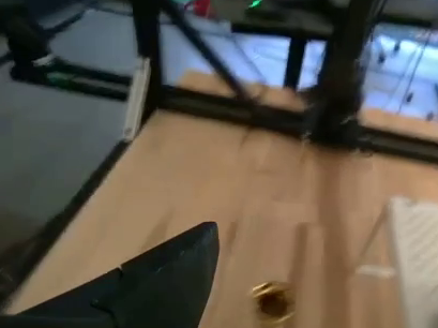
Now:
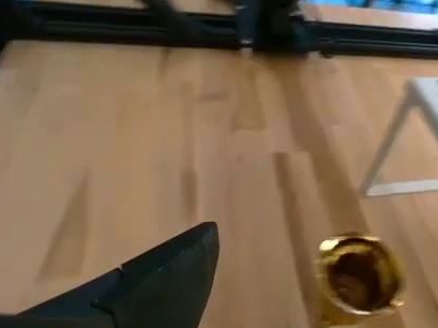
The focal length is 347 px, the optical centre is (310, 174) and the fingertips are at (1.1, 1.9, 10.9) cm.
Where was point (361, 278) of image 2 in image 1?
[277, 309]
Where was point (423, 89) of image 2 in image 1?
[393, 204]
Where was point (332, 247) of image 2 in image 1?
[260, 287]
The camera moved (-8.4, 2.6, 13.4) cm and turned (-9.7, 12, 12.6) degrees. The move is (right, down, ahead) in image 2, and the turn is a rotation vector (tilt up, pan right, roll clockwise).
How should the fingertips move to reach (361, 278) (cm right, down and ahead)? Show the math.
Same point in image 1: (277, 309)
Lens distortion: small
Without the rotation = (277, 309) rotated by (9.7, -12, -12.6) degrees = (229, 260)
Parallax in x = 229 - 361 = -132 px
Pixels from centre = 229 - 310 = -81 px
Depth = (focal length × move right - pixels from centre × move ahead) / parallax = (347 × (-8.4) - (-81) × 13.4) / (-132) = (-2914.8 - (-1085.4)) / (-132) = -1829.4 / (-132) = 13.9 cm
Right of the camera = (x - centre x) × depth / focal length = (361 - 310) × 13.9 / 347 = 2.0 cm
Down from the camera = (y - centre y) × depth / focal length = (278 - 174) × 13.9 / 347 = 4.2 cm
From the fingertips = (right, down, depth) - fingertips = (2.0, 4.2, 13.9) - (1.1, 1.9, 10.9) = (0.9, 2.3, 3.0) cm
Would closing now pinch that exact spot? no
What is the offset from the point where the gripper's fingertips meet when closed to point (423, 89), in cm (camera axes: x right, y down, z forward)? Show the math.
Same point in image 1: (393, 204)
Lens distortion: small
Without the rotation = (393, 204) rotated by (9.7, -12, -12.6) degrees = (317, 135)
Parallax in x = 317 - 423 = -106 px
Pixels from centre = 317 - 310 = 7 px
Depth = (focal length × move right - pixels from centre × move ahead) / parallax = (347 × (-8.4) - 7 × 13.4) / (-106) = (-2914.8 - 93.8) / (-106) = -3008.6 / (-106) = 28.4 cm
Right of the camera = (x - centre x) × depth / focal length = (423 - 310) × 28.4 / 347 = 9.2 cm
Down from the camera = (y - centre y) × depth / focal length = (89 - 174) × 28.4 / 347 = -7.0 cm
From the fingertips = (right, down, depth) - fingertips = (9.2, -7.0, 28.4) - (1.1, 1.9, 10.9) = (8.1, -8.9, 17.5) cm
Would closing now pinch that exact spot? no
